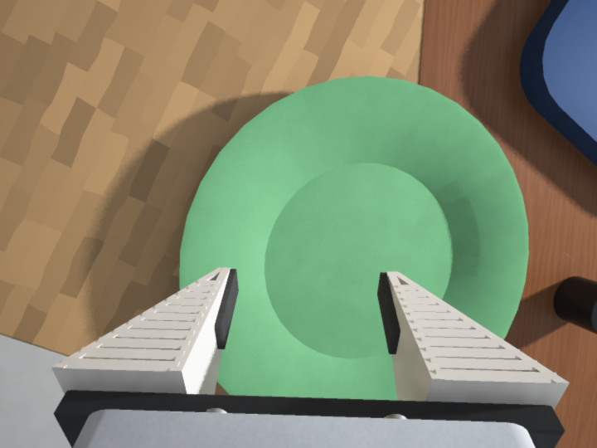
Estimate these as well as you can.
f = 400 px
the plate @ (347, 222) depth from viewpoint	207 millimeters.
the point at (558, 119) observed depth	222 millimeters.
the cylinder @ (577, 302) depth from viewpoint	232 millimeters.
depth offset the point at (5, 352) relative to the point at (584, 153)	792 millimeters.
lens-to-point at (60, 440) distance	1090 millimeters.
